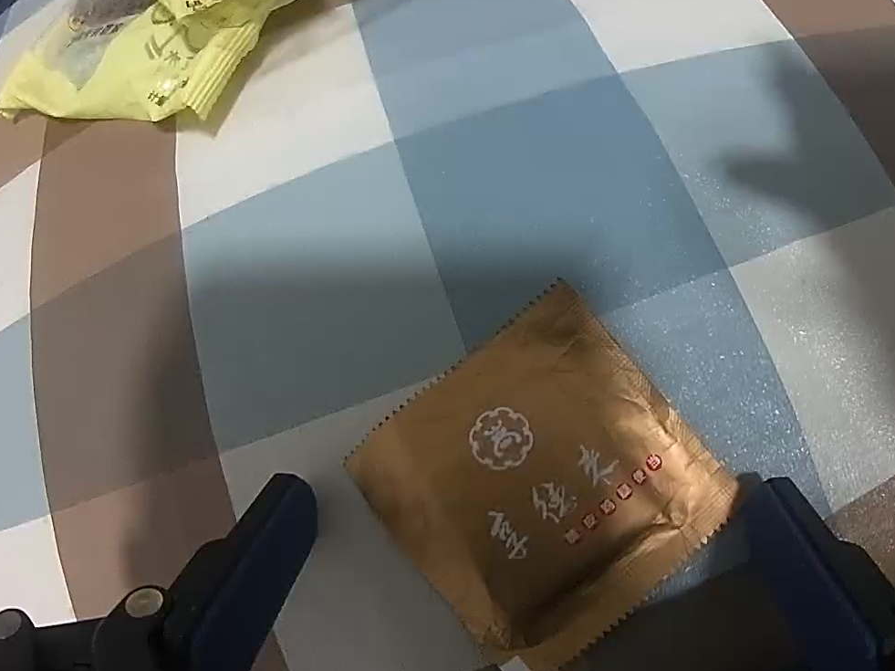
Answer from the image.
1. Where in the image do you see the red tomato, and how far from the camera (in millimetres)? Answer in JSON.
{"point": null, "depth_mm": null}
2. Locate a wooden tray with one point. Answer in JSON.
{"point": null}
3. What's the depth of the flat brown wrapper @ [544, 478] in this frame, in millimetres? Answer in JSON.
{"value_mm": 101}
